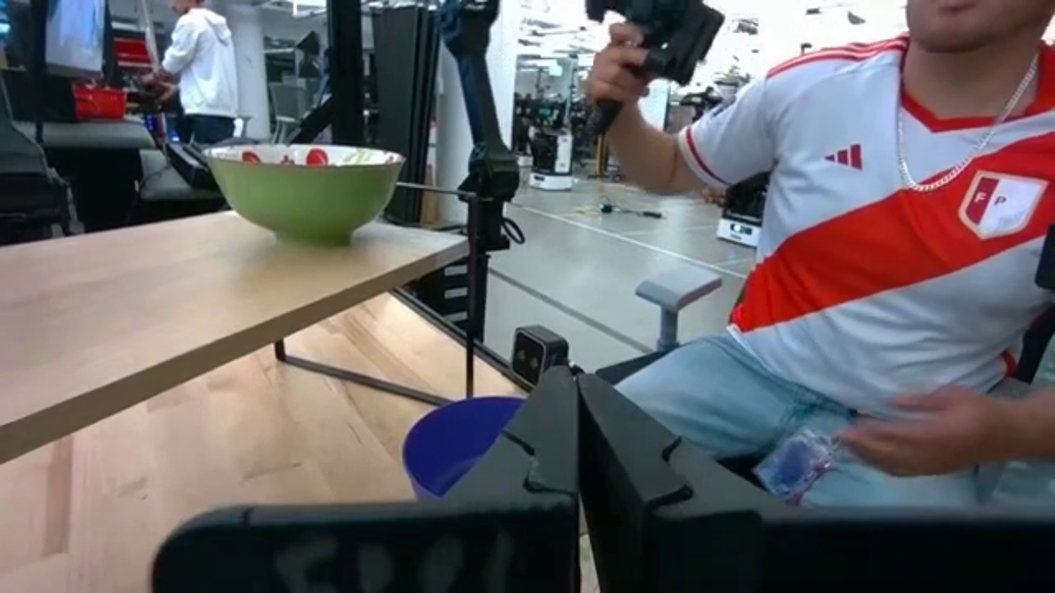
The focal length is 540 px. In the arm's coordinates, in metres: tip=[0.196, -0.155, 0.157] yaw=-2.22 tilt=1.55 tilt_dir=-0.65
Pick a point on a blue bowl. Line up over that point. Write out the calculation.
Blue bowl: pixel (454, 448)
Where the gripper would land: (555, 571)
Offset right in the image ~ -0.046 m
Offset up in the image ~ 0.186 m
Image right, in the arm's axes = (cos(yaw), sin(yaw)) = (cos(-2.22), sin(-2.22)) = (-0.605, -0.797)
Image up, in the arm's axes = (-sin(yaw), cos(yaw)) = (0.797, -0.605)
Move = offset right * image right + offset up * image up = -0.046 * (-0.605, -0.797) + 0.186 * (0.797, -0.605) = (0.176, -0.076) m
Goal = tip + move = (0.196, -0.155) + (0.176, -0.076) = (0.372, -0.231) m
Distance to move = sqrt(0.176**2 + (-0.076)**2) = 0.192 m
Already lined up (within 0.02 m)? 0.192 >= 0.02, so no
